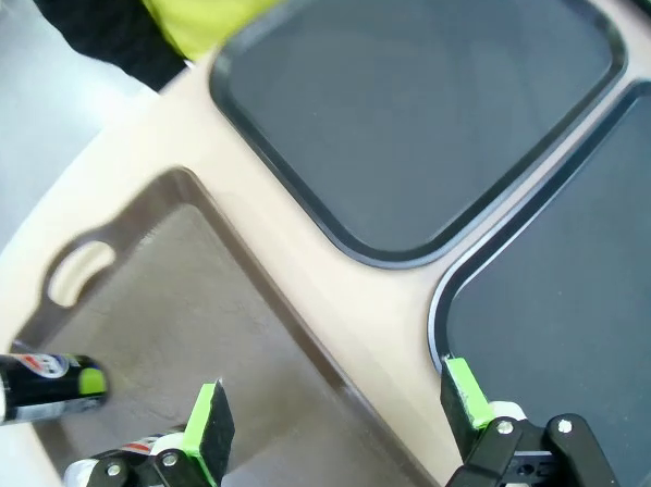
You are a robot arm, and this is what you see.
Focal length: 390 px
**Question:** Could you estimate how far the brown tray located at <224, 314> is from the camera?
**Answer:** Looks like 28.5 cm.

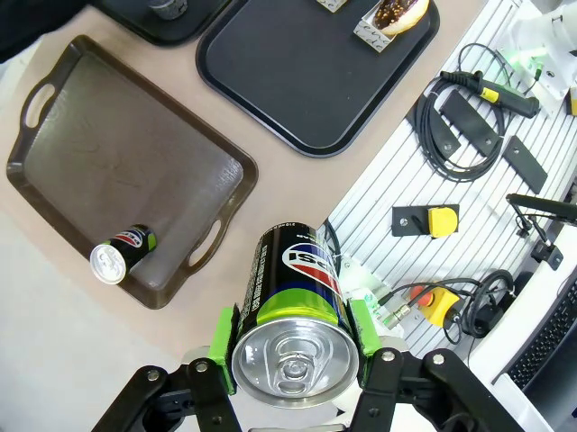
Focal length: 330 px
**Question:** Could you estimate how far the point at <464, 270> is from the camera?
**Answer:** Looks like 66.8 cm.

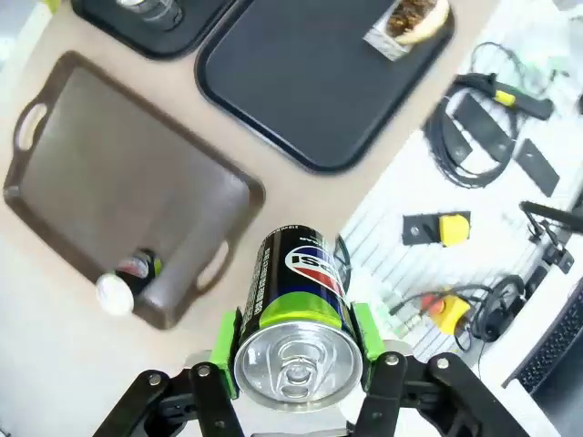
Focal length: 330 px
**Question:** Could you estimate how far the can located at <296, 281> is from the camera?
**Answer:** Looks like 13.2 cm.

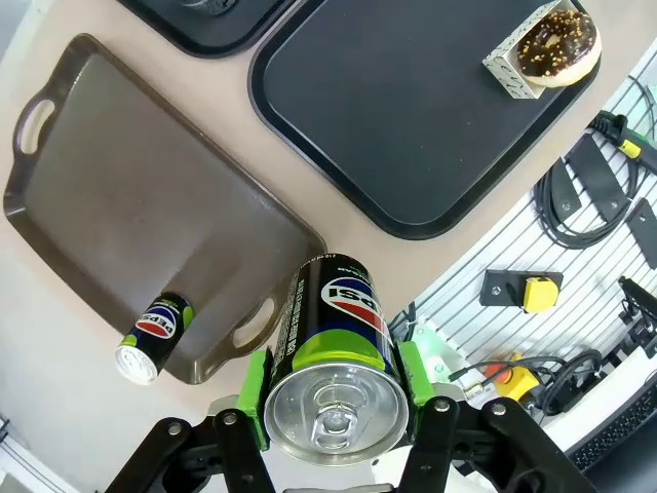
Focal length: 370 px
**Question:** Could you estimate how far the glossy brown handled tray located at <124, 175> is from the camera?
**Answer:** Looks like 37.7 cm.

